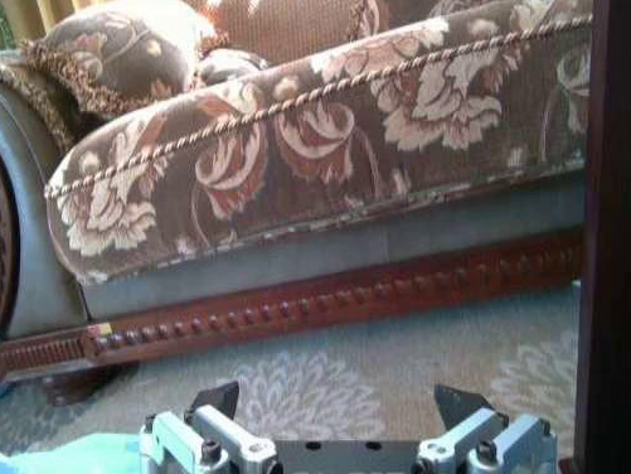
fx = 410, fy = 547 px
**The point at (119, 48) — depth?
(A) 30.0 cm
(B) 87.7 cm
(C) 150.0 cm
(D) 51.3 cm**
B

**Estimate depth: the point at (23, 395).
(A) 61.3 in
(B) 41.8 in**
B

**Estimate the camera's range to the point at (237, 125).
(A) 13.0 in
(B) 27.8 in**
B

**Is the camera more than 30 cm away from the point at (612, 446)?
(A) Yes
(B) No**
A

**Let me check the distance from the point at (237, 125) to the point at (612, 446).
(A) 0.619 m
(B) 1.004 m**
A

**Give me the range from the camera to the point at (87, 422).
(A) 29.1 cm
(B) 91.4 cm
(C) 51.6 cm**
B

